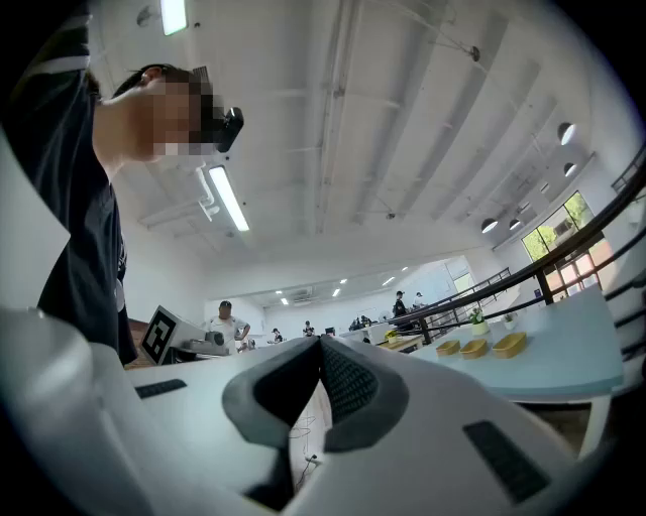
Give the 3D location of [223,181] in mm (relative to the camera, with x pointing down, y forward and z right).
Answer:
(-931, 1488, -1160)

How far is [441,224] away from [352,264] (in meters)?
3.675

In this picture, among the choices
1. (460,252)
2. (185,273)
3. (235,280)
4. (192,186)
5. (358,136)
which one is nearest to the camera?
(192,186)

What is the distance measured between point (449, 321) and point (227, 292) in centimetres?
549.9

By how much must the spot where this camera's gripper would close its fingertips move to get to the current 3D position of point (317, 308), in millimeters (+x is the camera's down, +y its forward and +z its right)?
(1804, 5581, -176)

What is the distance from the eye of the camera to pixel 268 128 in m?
1.578

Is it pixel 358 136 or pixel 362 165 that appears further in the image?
pixel 362 165

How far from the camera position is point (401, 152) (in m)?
2.404

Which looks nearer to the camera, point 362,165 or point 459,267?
point 362,165

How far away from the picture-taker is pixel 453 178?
3.017 m

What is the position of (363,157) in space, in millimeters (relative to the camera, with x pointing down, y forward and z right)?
(-1866, 2386, 752)

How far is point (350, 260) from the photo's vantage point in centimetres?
347.4

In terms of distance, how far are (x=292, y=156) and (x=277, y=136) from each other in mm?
385

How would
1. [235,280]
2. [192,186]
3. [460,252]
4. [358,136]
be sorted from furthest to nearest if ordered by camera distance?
1. [460,252]
2. [235,280]
3. [358,136]
4. [192,186]

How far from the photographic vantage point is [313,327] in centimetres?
538.4

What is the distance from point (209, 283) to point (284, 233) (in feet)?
6.701

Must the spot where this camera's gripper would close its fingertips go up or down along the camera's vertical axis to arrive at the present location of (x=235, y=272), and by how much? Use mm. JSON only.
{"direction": "down", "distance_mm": 206}

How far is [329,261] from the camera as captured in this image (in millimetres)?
3405

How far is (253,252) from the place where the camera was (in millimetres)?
3306

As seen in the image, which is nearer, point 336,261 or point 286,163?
point 286,163

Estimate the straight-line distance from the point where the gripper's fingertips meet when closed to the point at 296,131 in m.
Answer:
2.478

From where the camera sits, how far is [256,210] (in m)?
2.701

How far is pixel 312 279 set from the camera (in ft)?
10.448

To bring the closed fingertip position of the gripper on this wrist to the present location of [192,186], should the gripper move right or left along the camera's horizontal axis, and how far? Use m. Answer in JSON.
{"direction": "left", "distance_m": 1.714}

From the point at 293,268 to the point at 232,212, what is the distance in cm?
170.0

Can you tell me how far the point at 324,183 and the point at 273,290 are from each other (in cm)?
229.1

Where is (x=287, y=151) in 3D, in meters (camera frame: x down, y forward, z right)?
(-1.621, 1.940, -0.519)
